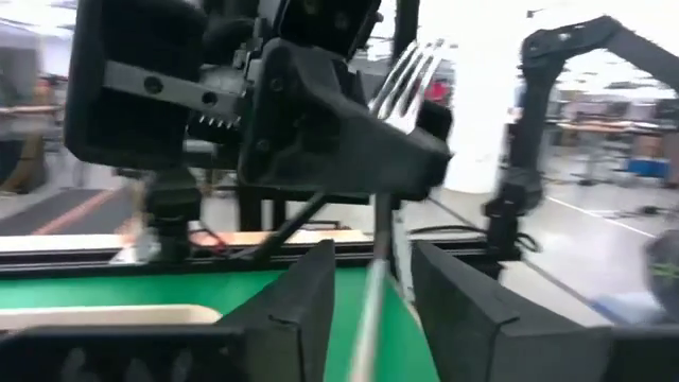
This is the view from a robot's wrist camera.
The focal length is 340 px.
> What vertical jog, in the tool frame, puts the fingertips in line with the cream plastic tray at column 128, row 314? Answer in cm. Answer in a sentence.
The up/down move of the end effector in its own frame that lines it up with the cream plastic tray at column 128, row 314 is 23.4 cm down.
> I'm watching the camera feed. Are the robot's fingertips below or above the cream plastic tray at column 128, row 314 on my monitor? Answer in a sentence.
The robot's fingertips appear above the cream plastic tray at column 128, row 314 in the camera image.
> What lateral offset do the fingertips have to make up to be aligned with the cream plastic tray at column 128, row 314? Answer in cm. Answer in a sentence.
The lateral offset of the cream plastic tray at column 128, row 314 from the gripper fingertips is 28.1 cm to the left.
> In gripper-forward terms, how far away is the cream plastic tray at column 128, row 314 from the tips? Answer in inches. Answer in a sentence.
The approach-axis offset between the TCP and the cream plastic tray at column 128, row 314 is 10.0 in.
